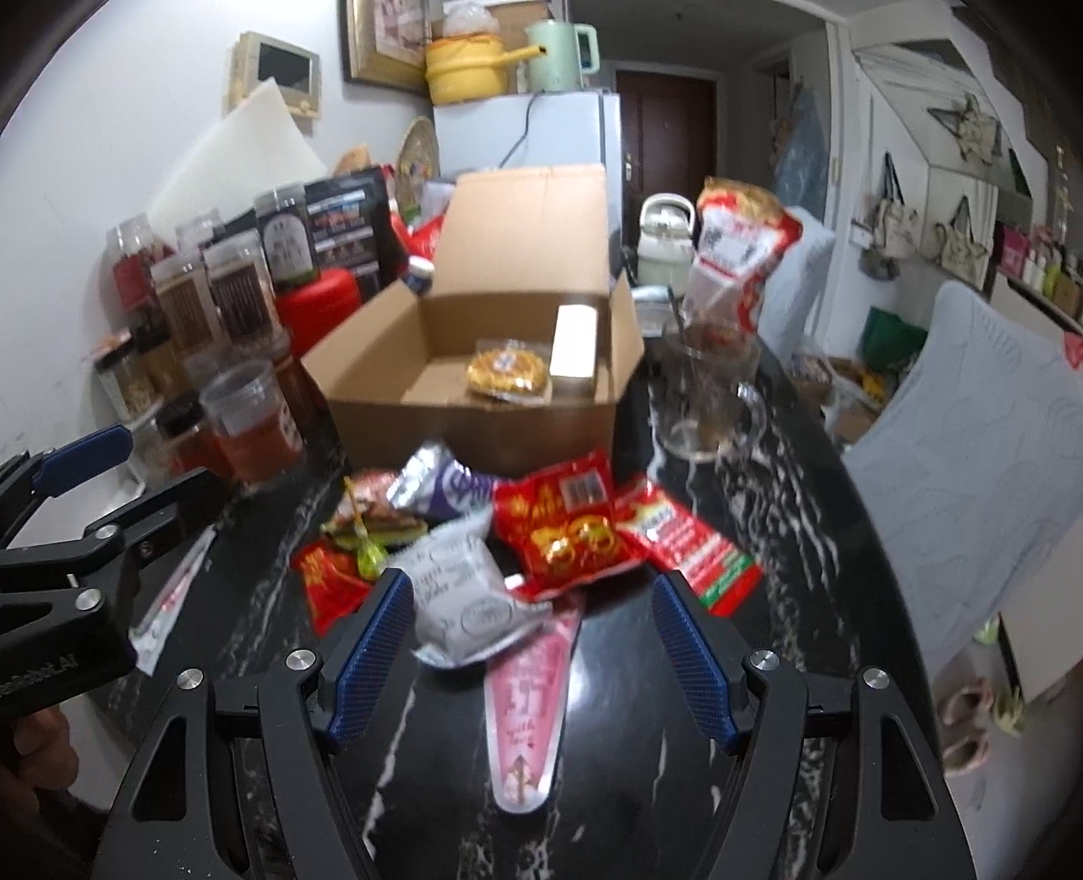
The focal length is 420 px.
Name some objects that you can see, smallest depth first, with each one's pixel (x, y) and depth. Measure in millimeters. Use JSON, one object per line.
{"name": "pink snack packet", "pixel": [526, 686], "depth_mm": 200}
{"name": "white snack packet", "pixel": [466, 614], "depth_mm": 213}
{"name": "red snack bag", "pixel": [334, 589], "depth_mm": 248}
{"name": "red snack bag", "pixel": [717, 571], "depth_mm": 257}
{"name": "purple and silver packet", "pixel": [432, 483], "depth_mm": 276}
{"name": "red snack bag", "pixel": [558, 520], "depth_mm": 283}
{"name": "clear plastic jar", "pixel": [241, 283], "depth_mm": 295}
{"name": "clear plastic jar", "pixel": [283, 221], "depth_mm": 310}
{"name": "glass mug", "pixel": [709, 407], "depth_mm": 312}
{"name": "clear plastic jar", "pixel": [255, 428], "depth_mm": 316}
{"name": "packaged pastry", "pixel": [746, 232], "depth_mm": 373}
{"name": "small white box", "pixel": [572, 363], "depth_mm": 417}
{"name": "packaged pastry", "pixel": [509, 371], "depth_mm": 432}
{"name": "cardboard box", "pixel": [516, 246], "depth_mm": 480}

